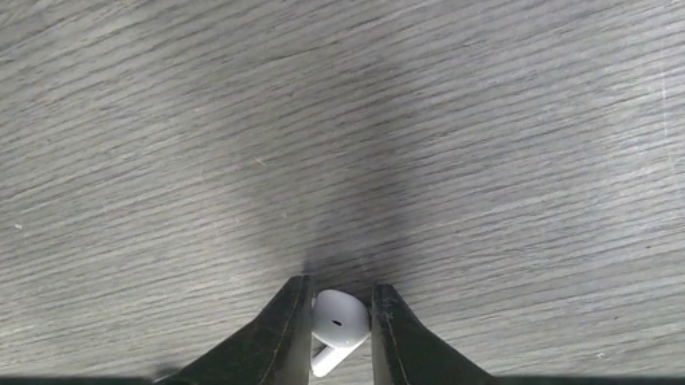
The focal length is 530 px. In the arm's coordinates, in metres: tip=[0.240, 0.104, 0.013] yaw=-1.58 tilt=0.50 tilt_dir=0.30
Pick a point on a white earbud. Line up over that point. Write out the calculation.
White earbud: pixel (340, 315)
Going straight down, the gripper lands at: (340, 298)
Error right in the image ~ 0.001 m
Error up in the image ~ -0.002 m
Image right, in the arm's axes = (cos(yaw), sin(yaw)) = (cos(-1.58), sin(-1.58)) = (-0.009, -1.000)
Image up, in the arm's axes = (-sin(yaw), cos(yaw)) = (1.000, -0.009)
Move = error right * image right + error up * image up = 0.001 * (-0.009, -1.000) + (-0.002) * (1.000, -0.009) = (-0.002, -0.001) m
Target = tip + move = (0.240, 0.104) + (-0.002, -0.001) = (0.238, 0.103) m
Distance to move = sqrt((-0.002)**2 + (-0.001)**2) = 0.002 m
Lined up to begin with (within 0.02 m)? 0.002 < 0.02, so yes
